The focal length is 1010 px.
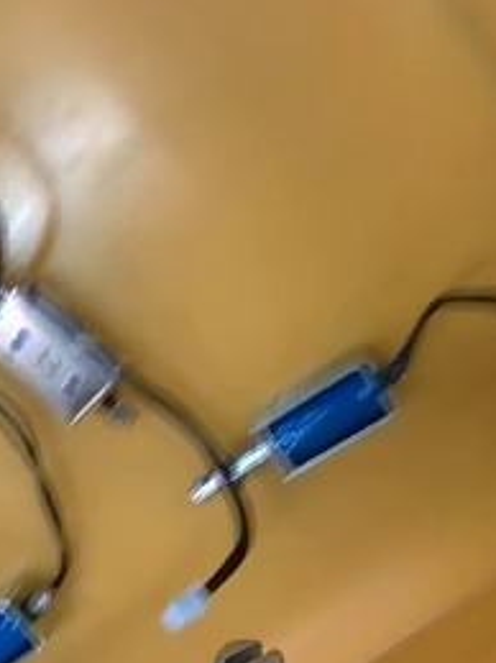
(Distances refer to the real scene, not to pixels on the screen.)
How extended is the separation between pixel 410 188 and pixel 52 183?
0.261 ft

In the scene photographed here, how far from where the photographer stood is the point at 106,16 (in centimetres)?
22.4

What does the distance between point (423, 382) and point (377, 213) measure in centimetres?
4.1

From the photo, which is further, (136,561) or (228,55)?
(136,561)

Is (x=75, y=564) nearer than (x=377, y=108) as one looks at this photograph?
No

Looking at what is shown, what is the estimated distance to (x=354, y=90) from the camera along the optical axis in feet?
0.74

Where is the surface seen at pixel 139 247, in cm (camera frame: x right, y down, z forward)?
(-2.5, -1.9, 23.4)

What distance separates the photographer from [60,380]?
0.23 metres

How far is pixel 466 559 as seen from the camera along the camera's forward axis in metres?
0.25

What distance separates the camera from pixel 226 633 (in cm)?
25.5

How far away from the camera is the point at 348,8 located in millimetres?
222

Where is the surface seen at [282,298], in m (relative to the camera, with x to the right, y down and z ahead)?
(0.008, -0.007, 0.235)

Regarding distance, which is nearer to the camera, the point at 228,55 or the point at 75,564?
the point at 228,55

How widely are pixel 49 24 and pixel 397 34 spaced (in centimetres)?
7.4

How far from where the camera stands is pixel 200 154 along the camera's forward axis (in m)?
0.23

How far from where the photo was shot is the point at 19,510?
0.25 meters

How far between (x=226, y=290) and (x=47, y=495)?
69 millimetres

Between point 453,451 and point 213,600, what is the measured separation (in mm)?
72

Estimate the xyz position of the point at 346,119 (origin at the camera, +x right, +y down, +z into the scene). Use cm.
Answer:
(2.1, -4.5, 22.6)

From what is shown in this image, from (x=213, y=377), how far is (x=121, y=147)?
5.6cm

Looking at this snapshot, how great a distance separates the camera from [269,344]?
0.24m
